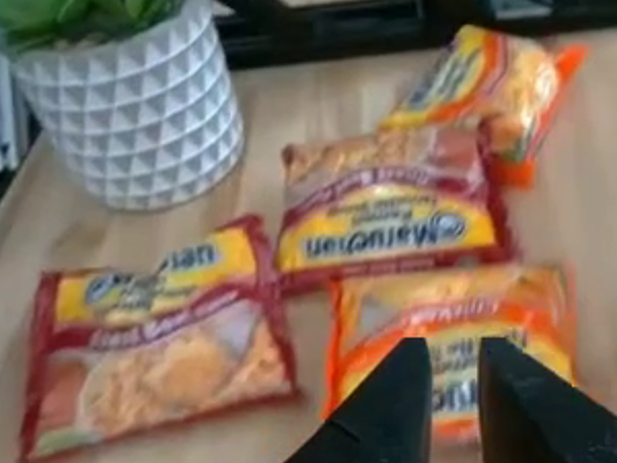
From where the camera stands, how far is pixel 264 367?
349mm

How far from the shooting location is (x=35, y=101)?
449 mm

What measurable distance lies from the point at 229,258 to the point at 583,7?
0.381m

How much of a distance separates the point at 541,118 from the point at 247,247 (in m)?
0.219

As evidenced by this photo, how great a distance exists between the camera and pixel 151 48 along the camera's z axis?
0.421 metres

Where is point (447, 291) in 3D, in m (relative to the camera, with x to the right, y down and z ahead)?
(0.072, 0.031, 0.338)

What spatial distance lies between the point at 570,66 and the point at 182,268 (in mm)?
315

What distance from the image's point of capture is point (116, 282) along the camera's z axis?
1.307ft

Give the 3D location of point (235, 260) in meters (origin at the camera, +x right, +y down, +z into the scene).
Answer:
(-0.040, 0.017, 0.391)

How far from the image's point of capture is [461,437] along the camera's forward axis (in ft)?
0.948

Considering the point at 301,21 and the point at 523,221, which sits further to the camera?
the point at 301,21

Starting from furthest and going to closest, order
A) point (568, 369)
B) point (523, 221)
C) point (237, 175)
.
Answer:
point (237, 175), point (523, 221), point (568, 369)

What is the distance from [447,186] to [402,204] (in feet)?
0.102

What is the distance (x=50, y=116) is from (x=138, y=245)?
0.097 metres

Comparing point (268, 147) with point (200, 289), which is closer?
point (200, 289)

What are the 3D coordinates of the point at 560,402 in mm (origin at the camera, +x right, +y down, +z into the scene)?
(31, 21, 77)

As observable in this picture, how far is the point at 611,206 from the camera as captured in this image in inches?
15.94

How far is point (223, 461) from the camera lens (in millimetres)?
337

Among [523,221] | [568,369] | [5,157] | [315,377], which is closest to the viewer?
[568,369]

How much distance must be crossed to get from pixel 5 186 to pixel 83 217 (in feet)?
0.295

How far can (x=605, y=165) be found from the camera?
1.427 feet

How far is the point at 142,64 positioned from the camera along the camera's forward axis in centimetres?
42.3

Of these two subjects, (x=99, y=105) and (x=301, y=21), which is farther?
(x=301, y=21)
